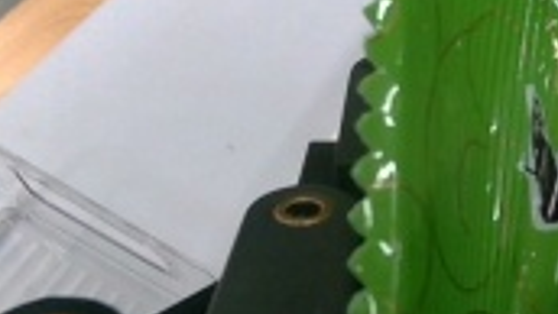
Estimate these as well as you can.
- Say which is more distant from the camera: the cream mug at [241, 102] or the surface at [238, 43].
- no cream mug in this image
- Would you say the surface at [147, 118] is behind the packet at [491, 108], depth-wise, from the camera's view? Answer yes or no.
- yes
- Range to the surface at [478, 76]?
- 68 mm
